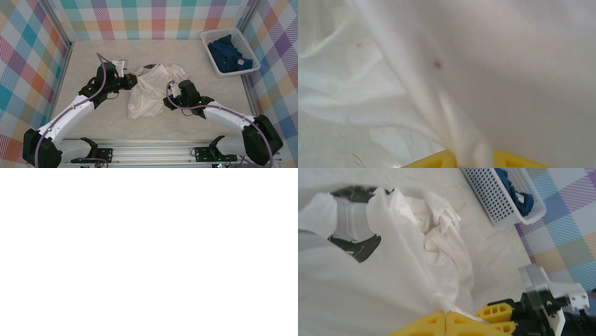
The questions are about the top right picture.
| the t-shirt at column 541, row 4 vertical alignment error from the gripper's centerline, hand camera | up: 2.9cm |
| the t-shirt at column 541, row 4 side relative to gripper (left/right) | right |
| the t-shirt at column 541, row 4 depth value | 17.0cm |
